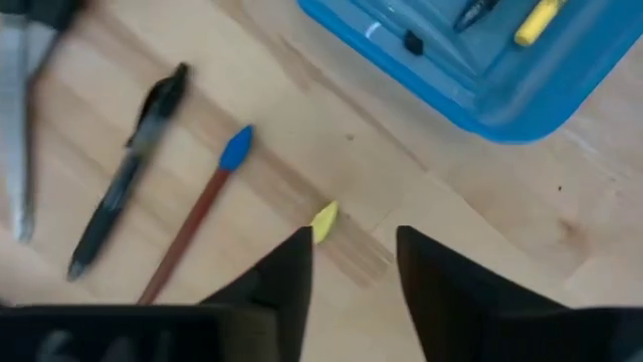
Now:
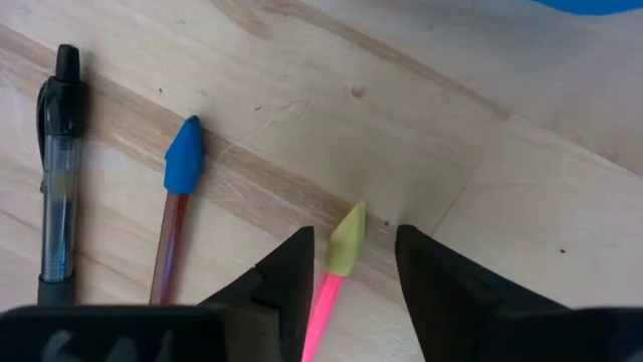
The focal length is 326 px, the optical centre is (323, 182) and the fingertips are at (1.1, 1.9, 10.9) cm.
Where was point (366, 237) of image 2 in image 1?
[335, 222]
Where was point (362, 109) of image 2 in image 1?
[350, 146]
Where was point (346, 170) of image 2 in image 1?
[331, 179]
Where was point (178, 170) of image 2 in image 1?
[232, 154]
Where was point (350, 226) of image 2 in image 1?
[330, 210]
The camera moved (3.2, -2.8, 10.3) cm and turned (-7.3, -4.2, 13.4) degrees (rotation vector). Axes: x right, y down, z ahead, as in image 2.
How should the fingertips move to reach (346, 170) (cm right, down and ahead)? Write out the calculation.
Match in image 1: (331, 179)
Lens distortion: small
With the camera's turn undone = (331, 179) rotated by (7.3, 4.2, -13.4) degrees = (349, 133)
Disparity in y = 133 − 170 = -37 px
Pixels from centre = 133 − 182 = -49 px
Depth = (focal length × move down − pixels from centre × move ahead) ÷ disparity = (326 × (-2.8) − (-49) × 10.3) ÷ (-37) = (-912.8 − (-504.7)) ÷ (-37) = -408.1 ÷ (-37) = 11.0 cm
Right of the camera = (x − centre x) × depth ÷ focal length = (346 − 323) × 11.0 ÷ 326 = 0.8 cm
Down from the camera = (y − centre y) × depth ÷ focal length = (170 − 182) × 11.0 ÷ 326 = -0.4 cm
Offset = (right, down, depth) − fingertips = (0.8, -0.4, 11.0) − (1.1, 1.9, 10.9) = (-0.3, -2.3, 0.1) cm
Between the fingers? no
